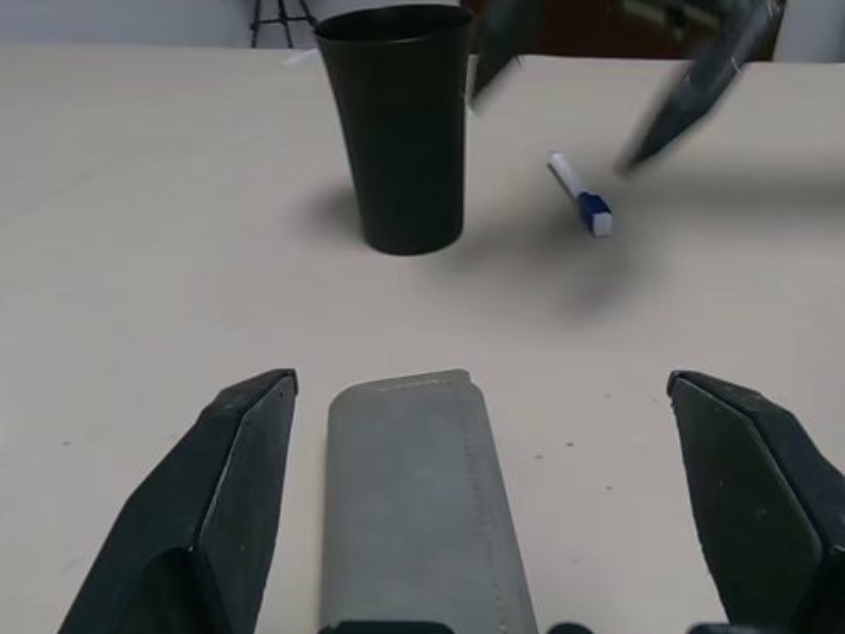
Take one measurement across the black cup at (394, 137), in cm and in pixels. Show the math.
Actual size ≈ 13.4 cm
Edges: (394, 7), (394, 254)
Apparent size = 254 - 7 = 247 px
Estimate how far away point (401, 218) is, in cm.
36.2
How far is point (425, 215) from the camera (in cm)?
36.1
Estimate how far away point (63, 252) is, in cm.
41.1
